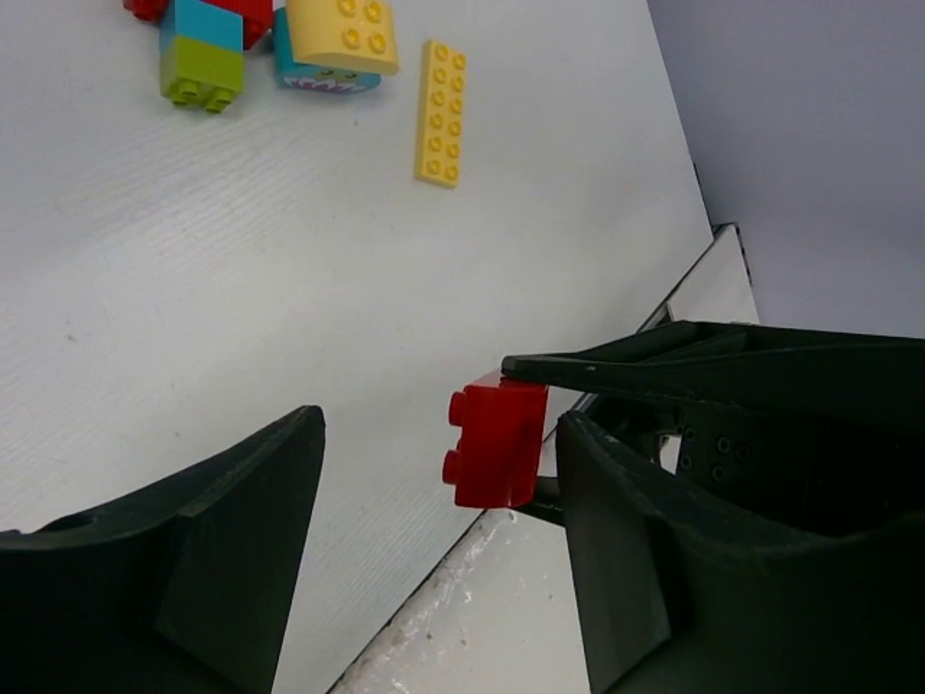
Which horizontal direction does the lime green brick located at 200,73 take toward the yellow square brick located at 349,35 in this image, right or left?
Right.
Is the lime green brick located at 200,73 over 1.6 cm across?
Yep.
